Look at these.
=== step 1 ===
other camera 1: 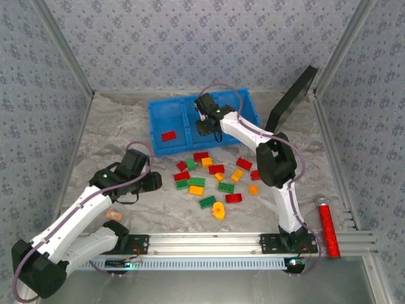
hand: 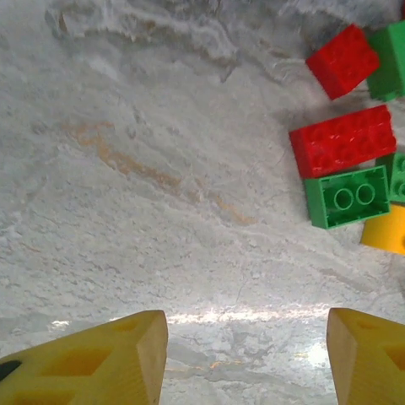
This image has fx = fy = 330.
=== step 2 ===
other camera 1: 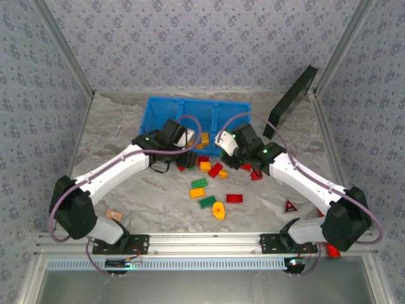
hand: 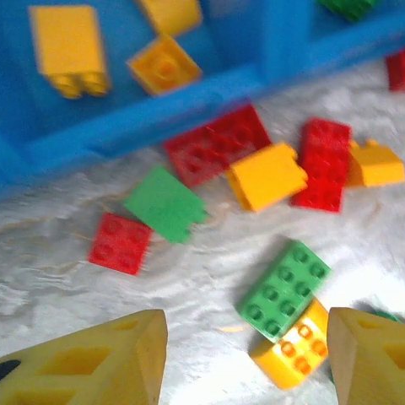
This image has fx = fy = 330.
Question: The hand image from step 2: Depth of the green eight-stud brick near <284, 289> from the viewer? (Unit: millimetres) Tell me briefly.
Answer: 220 mm, roughly.

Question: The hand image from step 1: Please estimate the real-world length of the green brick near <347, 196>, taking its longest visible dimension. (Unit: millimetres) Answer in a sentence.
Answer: My estimate is 52 mm.

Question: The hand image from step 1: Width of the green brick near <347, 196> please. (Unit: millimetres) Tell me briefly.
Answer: Somewhere near 31 mm.

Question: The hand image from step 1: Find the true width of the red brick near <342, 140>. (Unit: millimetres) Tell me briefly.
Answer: About 32 mm across.

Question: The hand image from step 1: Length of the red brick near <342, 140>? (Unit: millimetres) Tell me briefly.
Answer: 66 mm.

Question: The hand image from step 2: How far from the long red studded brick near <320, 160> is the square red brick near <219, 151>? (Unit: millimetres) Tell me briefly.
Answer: roughly 71 mm

